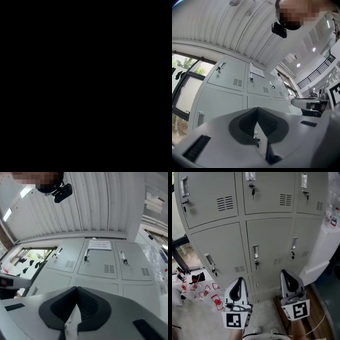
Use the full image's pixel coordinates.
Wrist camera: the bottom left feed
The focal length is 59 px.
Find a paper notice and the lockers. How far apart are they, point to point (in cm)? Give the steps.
Paper notice: at (99, 245), depth ≈ 55.9 cm
Lockers: at (102, 261), depth ≈ 42.0 cm
Gap in the image plane ≈ 15.5 cm
Depth gap = 55.9 − 42.0 = 13.9 cm
Total distance = √(gap in the image plane² + depth gap²) = √(15.5² + 13.9²) = 20.8 cm
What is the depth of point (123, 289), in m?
0.261
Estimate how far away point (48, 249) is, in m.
2.052
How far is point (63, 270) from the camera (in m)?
0.435
